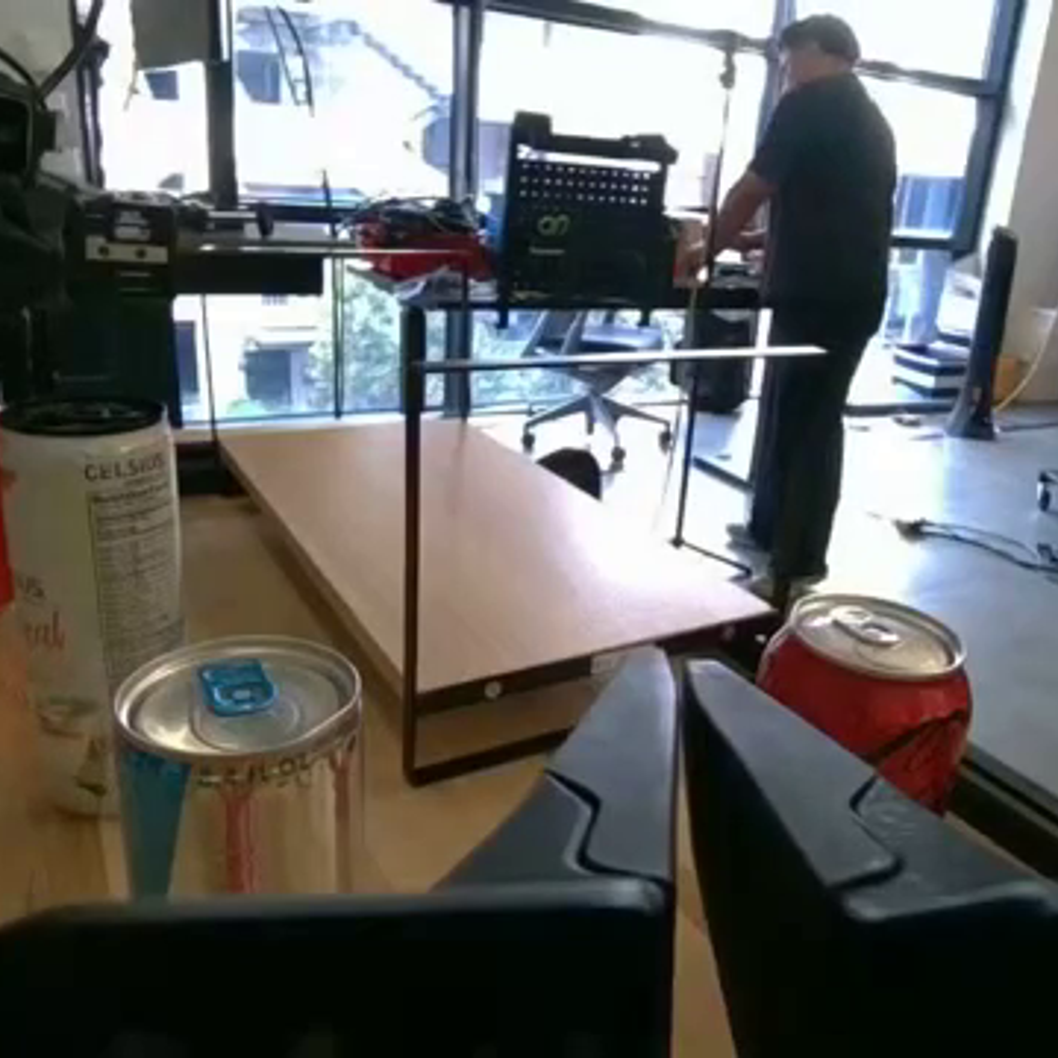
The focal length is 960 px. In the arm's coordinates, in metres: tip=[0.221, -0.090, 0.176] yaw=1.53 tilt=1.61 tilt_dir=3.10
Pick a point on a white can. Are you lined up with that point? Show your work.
White can: at (83, 451)
Where the gripper would land if lowered straight down: below the picture
Error right in the picture ≈ -0.182 m
Error up in the picture ≈ 0.207 m
Picture right, in the arm's axes = (cos(yaw), sin(yaw)) = (cos(1.53), sin(1.53)) = (0.041, 0.999)
Picture up, in the arm's axes = (-sin(yaw), cos(yaw)) = (-0.999, 0.041)
Move = error right · picture right + error up · picture up = -0.182 · (0.041, 0.999) + 0.207 · (-0.999, 0.041) = (-0.214, -0.173) m
New position = tip + move = (0.221, -0.090) + (-0.214, -0.173) = (0.007, -0.263) m
Length of the move = √((-0.214)² + (-0.173)²) = 0.275 m
Lined up (within 0.02 m)? 0.275 ≥ 0.02, so no
